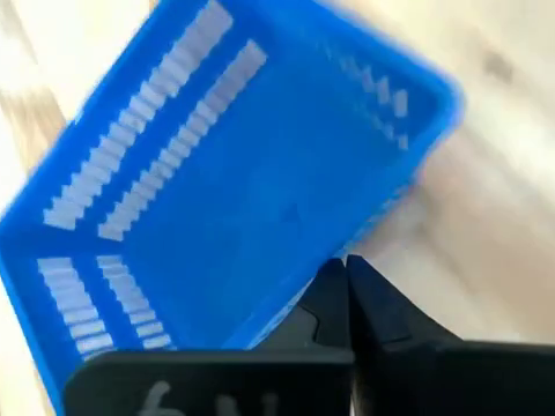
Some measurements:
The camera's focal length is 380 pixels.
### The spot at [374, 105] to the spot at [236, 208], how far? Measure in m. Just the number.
0.078

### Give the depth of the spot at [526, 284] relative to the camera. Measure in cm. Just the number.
12.1

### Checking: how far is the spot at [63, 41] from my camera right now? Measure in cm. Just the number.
26.9

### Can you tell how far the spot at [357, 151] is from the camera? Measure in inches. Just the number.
6.1

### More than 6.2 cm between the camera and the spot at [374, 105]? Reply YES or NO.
YES.

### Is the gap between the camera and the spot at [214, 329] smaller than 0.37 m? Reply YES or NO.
YES.

